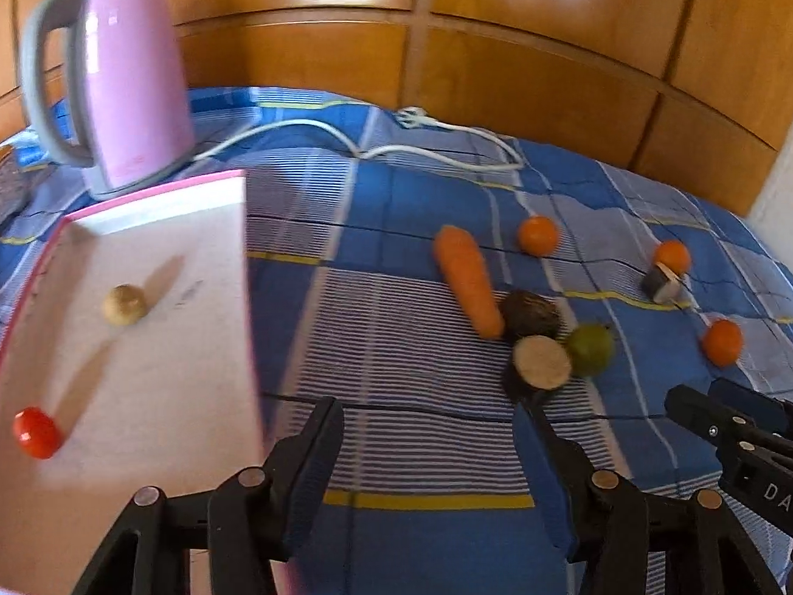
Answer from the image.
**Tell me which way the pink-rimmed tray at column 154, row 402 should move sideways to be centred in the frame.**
Right.

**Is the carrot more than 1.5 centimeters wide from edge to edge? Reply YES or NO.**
YES.

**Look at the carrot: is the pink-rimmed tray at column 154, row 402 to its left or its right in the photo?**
Left.

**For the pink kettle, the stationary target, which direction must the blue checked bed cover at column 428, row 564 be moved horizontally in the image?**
Left.

